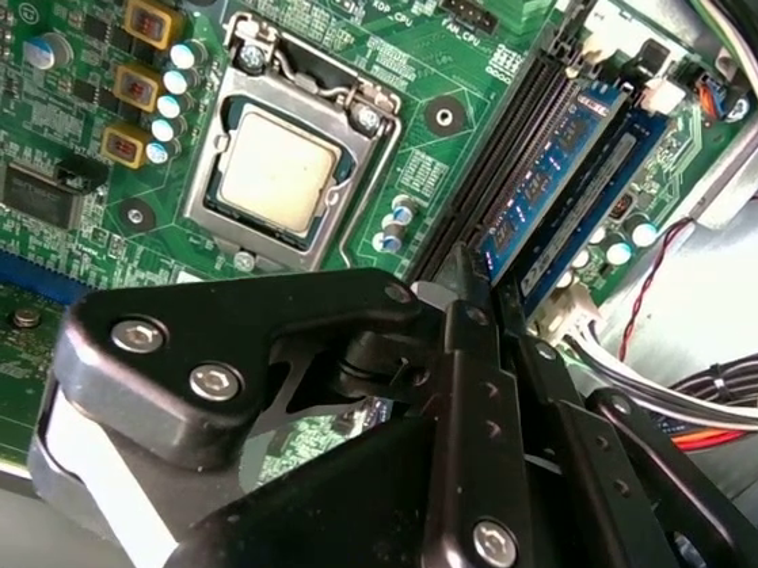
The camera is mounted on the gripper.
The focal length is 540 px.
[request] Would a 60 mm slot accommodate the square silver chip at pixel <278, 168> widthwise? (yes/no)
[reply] Yes.
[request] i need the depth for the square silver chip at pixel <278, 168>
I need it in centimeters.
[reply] 16.1 cm.
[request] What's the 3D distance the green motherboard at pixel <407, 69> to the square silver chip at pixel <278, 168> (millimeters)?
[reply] 48 mm.
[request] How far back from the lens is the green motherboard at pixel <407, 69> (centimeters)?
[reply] 15.2 cm.
